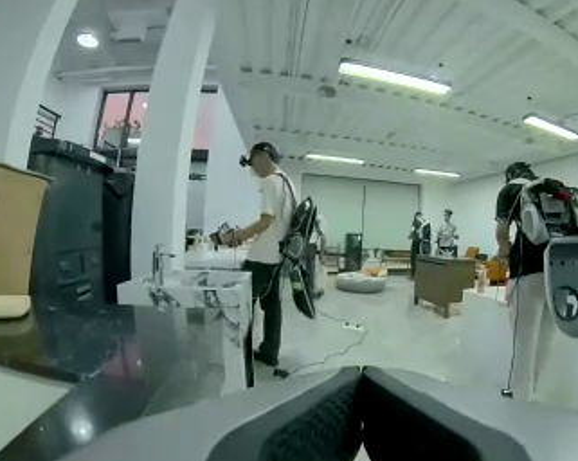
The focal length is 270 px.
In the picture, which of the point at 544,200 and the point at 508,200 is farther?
the point at 508,200

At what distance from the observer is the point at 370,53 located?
8.033 ft

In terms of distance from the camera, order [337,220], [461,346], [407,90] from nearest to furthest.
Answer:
[461,346], [407,90], [337,220]

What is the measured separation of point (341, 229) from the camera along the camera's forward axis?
5.421 meters

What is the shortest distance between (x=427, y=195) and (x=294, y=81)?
3657mm

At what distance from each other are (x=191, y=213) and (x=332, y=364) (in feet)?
19.983

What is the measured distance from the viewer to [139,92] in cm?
670.3

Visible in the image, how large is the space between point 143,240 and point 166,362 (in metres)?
1.330

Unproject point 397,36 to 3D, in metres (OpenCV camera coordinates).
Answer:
(0.934, -1.865, 2.110)

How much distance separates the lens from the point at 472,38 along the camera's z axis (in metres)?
1.815

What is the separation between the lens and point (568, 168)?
127.57 inches

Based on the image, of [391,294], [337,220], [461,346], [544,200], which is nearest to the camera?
[544,200]

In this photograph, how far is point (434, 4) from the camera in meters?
1.597

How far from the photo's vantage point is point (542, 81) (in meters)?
1.972

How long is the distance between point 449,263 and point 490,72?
7.596 feet

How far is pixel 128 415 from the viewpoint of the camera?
0.203m

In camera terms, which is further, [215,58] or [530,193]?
[215,58]

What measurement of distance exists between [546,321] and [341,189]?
4652 millimetres

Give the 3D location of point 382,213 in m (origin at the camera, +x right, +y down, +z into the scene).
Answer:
(1.925, -0.360, 5.387)

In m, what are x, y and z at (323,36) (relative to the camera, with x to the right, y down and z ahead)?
(0.252, -1.901, 2.331)

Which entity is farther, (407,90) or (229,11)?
(407,90)

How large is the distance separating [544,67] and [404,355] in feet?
10.740

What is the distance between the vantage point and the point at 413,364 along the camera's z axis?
184.3cm
